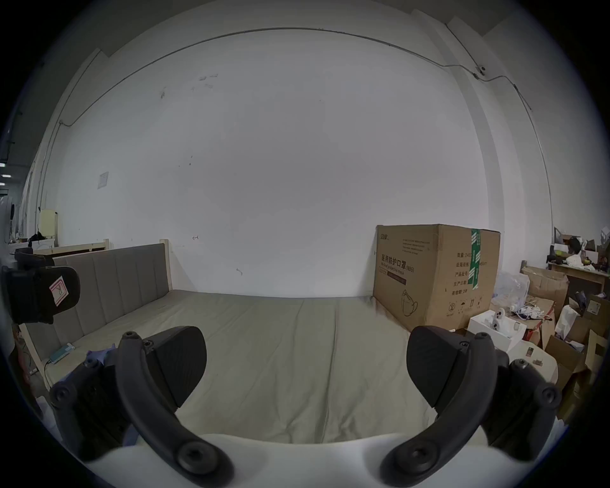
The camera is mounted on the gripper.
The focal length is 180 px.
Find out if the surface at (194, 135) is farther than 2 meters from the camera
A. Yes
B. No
B. No
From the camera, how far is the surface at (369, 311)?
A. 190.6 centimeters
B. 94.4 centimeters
B. 94.4 centimeters
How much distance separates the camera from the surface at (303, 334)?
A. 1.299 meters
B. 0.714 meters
B. 0.714 meters
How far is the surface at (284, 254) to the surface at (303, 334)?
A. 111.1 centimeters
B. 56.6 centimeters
B. 56.6 centimeters
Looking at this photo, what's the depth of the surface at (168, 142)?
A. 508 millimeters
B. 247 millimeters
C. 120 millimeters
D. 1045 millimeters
D. 1045 millimeters
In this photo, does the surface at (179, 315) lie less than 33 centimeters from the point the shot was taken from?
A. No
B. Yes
A. No
